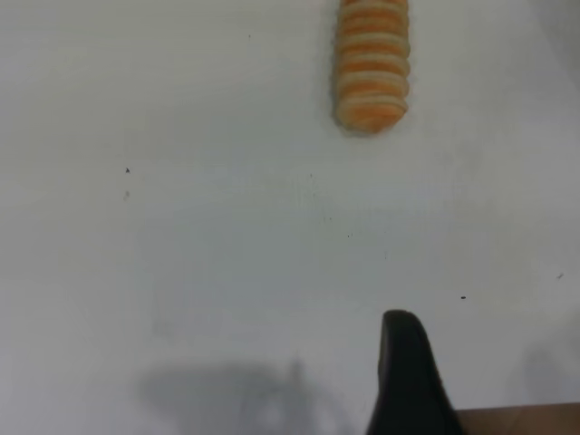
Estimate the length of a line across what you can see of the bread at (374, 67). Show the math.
Actual size ≈ 6.6 cm
Opposite edges: (333, 67), (410, 67)
Size in pixels = 410 - 333 = 77 px
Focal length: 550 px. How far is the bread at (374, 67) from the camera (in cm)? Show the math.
Depth = focal length × actual size / size in pixels = 550 × 6.6 / 77 = 47.1 cm
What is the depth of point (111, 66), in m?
0.48
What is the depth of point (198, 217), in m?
0.46
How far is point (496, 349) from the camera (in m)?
0.46
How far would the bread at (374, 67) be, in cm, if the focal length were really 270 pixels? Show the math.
Depth = focal length × actual size / size in pixels = 270 × 6.6 / 77 = 23.1 cm
